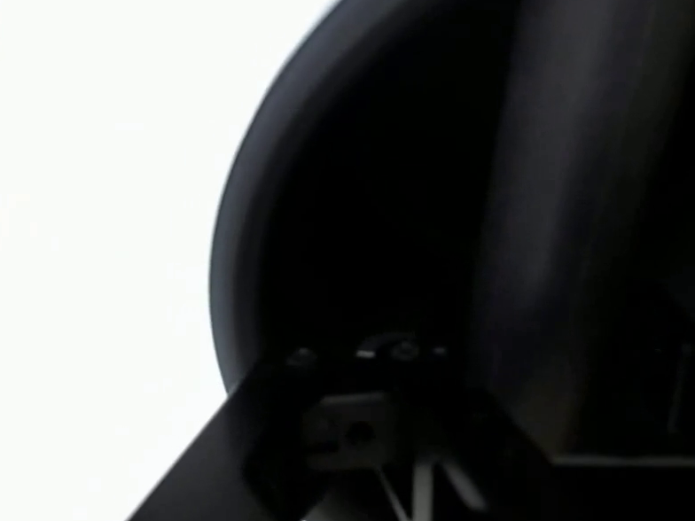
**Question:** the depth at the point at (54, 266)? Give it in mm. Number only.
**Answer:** 297

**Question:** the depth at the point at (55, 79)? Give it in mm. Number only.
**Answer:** 257

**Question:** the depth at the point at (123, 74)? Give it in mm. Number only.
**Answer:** 256

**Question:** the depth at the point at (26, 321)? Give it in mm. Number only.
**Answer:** 311

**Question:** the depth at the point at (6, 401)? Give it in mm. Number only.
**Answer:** 334

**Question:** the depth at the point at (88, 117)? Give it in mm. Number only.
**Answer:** 264

